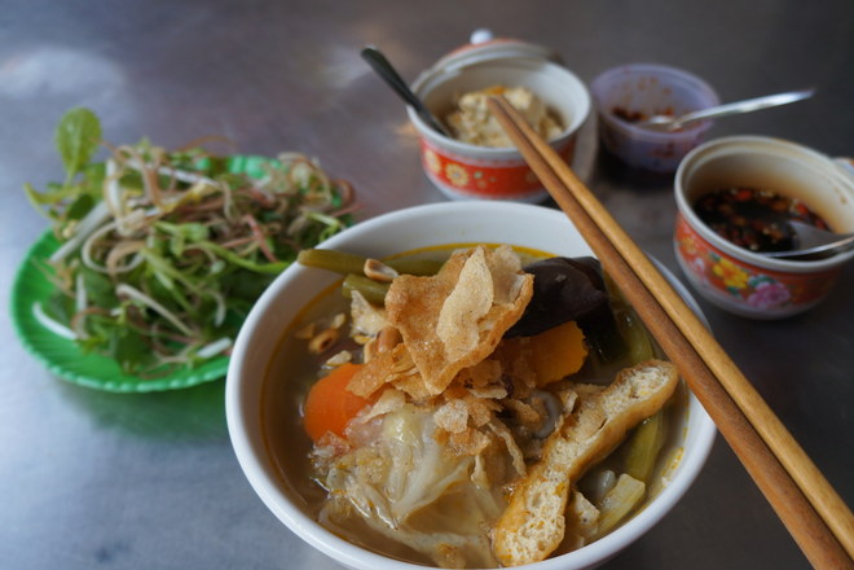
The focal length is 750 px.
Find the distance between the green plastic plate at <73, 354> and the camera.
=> 33 cm.
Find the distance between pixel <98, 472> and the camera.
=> 30 cm.
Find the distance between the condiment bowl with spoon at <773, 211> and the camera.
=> 35 cm.
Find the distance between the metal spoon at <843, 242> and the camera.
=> 32 cm.
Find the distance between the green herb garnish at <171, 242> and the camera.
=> 35 cm.
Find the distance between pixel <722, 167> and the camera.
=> 35 cm.
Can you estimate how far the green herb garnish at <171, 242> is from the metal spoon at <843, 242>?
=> 30 cm.
